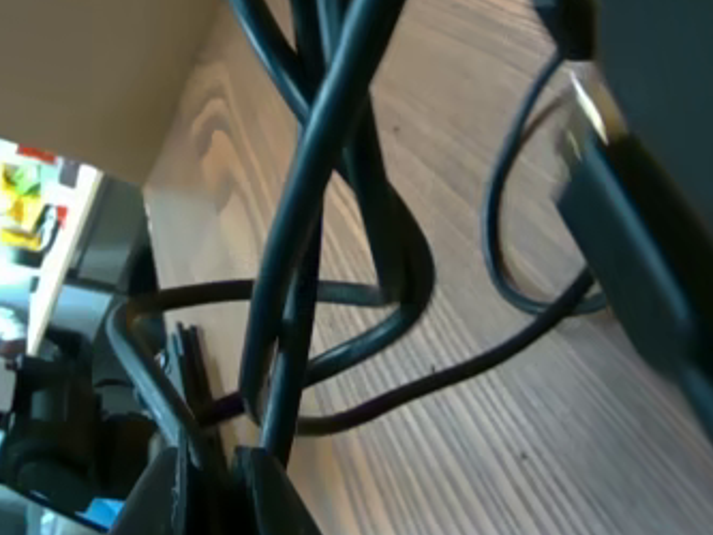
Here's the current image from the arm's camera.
In terms of distance from the camera, does the point at (343, 63) exceed the point at (31, 221)? Yes or no?
Answer:
No
Which of the point at (52, 108) and the point at (63, 257) is the camera farther from? Answer in a sentence.
Answer:
Between the point at (52, 108) and the point at (63, 257), the one lying at greater depth is the point at (63, 257).
From where the camera is, is the point at (510, 396) the more distant one compared to the point at (46, 41)? Yes or no?
Answer:
No
